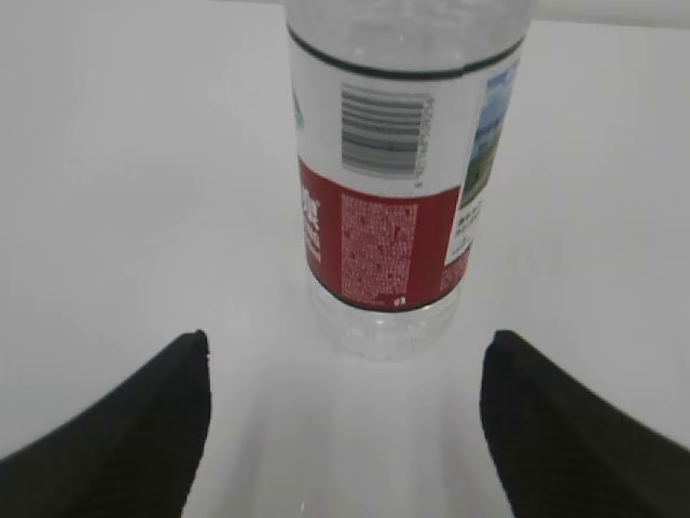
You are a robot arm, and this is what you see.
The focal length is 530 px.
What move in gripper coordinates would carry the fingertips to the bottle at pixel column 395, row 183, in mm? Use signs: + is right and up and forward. +15, +28, +35
